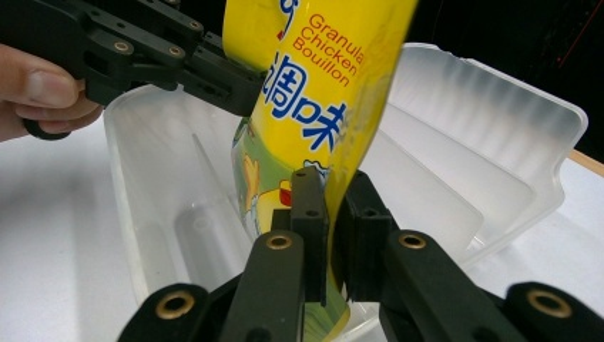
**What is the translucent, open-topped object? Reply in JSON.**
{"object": "plastic container"}

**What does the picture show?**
A yellow seasoning packet is gripped by black jaws above a translucent plastic tub on a white surface, with a hand visible at the left.

**Which has the larger depth value, the pouch at (x=314, y=93) or the point at (x=587, y=210)? Reply in plain English.**
The point at (x=587, y=210) is the more distant one.

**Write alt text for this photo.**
Black grippers hold a yellow packet of granulated chicken bouillon over a clear plastic container.

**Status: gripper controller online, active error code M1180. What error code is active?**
M1180

